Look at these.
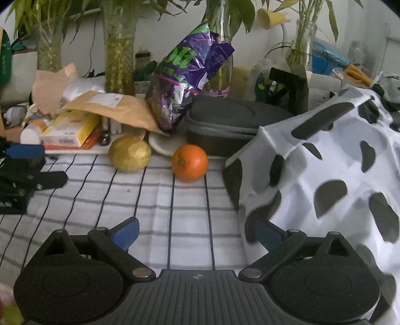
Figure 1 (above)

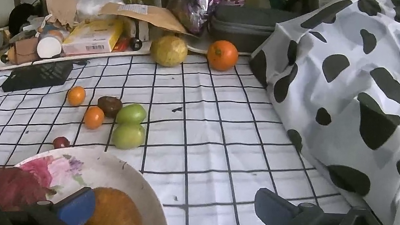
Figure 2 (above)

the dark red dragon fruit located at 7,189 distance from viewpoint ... 152 mm
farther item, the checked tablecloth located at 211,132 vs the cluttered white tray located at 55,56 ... The cluttered white tray
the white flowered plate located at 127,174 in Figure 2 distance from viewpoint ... 220 mm
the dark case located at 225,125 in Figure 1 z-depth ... 256 mm
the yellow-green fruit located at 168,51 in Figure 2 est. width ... 63 mm
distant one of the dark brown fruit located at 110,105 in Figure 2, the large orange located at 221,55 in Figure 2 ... The large orange
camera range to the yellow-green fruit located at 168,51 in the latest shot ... 385 mm
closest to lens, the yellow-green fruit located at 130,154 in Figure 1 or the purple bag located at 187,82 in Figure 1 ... The yellow-green fruit
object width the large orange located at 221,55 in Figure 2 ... 53 mm
